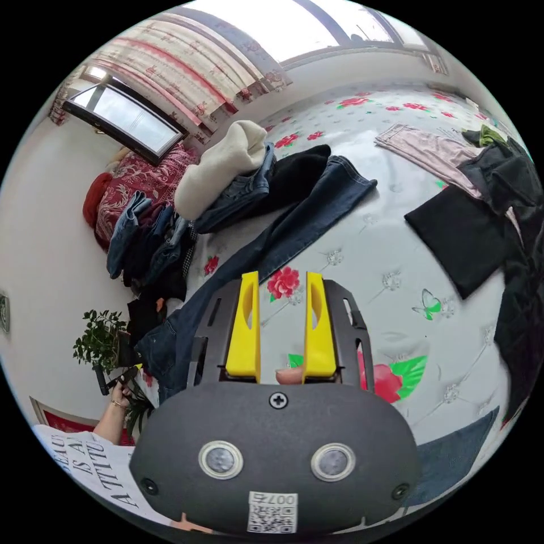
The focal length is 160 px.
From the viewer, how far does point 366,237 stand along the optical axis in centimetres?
27.1

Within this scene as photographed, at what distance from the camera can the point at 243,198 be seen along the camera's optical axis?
1.262ft

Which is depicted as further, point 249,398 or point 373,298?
point 373,298

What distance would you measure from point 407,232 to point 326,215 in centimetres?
17.6

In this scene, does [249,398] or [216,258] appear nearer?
[249,398]

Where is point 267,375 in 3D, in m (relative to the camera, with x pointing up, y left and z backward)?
(-0.198, 0.014, -0.283)

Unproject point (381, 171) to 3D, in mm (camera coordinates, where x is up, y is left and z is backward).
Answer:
(263, -269, -291)

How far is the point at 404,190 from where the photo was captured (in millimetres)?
246

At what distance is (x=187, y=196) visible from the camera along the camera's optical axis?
38.0 centimetres

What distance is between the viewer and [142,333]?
0.51 metres

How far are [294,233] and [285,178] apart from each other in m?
0.15

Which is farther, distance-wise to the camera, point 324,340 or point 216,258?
point 216,258

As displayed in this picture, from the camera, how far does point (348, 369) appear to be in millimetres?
56

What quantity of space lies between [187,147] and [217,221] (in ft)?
4.11

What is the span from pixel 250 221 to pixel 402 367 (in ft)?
1.71

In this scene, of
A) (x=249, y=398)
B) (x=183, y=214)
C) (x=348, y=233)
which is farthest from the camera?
(x=183, y=214)

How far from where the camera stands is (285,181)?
366 mm

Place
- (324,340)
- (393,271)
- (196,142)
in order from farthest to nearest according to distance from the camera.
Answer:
1. (196,142)
2. (393,271)
3. (324,340)

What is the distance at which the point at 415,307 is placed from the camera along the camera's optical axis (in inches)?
7.37

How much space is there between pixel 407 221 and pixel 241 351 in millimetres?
346

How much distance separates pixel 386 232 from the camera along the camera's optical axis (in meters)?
0.25

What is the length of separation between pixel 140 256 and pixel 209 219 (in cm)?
34.1

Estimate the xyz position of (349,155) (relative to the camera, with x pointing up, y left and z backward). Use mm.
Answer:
(363, -226, -364)
